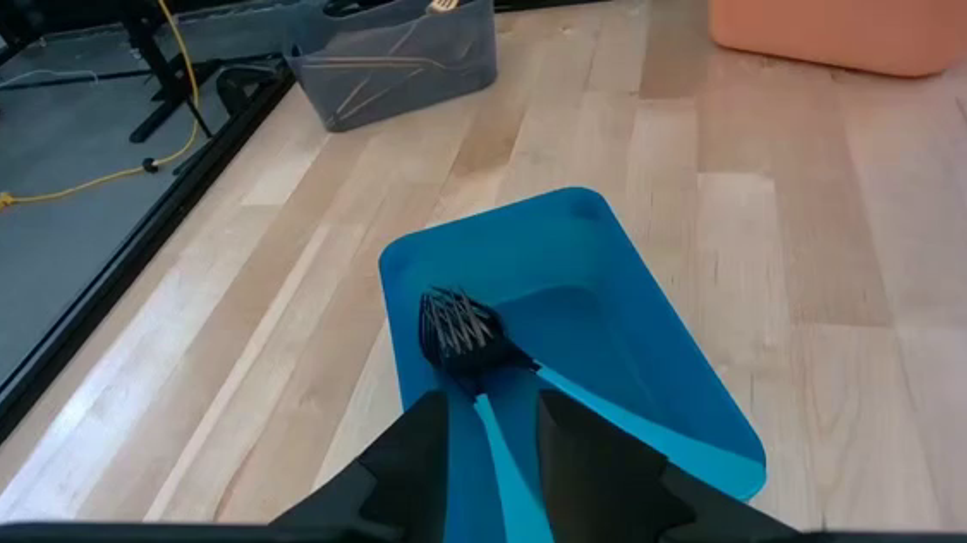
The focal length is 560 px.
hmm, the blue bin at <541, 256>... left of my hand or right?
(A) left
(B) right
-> (B) right
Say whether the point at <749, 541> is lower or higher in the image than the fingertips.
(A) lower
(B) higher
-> (A) lower
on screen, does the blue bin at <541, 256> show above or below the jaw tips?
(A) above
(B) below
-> (A) above
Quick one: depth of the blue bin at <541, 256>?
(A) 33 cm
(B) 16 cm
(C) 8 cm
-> (A) 33 cm
